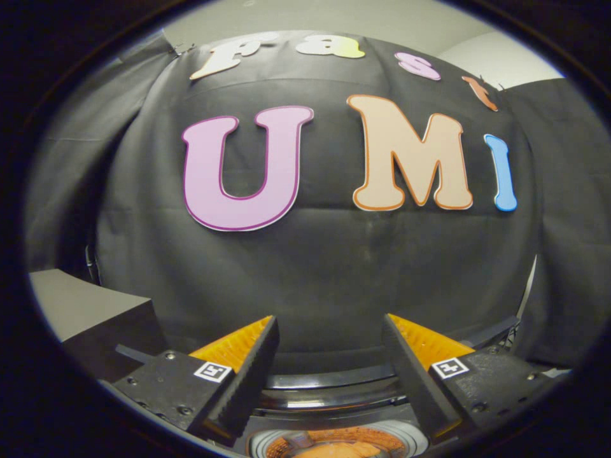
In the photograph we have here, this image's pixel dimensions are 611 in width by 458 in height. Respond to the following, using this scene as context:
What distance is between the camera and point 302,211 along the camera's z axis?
0.405 m

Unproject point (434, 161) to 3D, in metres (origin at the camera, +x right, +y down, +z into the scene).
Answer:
(0.300, -0.190, 0.404)

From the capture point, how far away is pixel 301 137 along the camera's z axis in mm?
407

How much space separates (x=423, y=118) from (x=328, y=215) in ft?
1.325

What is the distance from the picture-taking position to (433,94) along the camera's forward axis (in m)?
0.419

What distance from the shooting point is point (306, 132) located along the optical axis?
40.8 cm

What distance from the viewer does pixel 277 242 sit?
0.404 m

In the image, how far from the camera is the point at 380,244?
15.94 inches

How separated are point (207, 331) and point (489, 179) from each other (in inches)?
35.27

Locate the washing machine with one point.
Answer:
[329,397]

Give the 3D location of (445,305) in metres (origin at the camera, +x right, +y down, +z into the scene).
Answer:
(0.347, 0.222, 0.403)

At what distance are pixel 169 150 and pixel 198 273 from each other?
35.7 centimetres

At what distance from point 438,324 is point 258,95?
2.673 feet

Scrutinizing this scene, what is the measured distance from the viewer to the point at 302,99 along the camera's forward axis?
1.346 feet

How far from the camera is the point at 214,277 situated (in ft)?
1.322

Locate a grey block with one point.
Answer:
(87, 312)

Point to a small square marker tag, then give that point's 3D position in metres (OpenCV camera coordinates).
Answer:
(212, 371), at (-0.043, 0.068, 0.061)
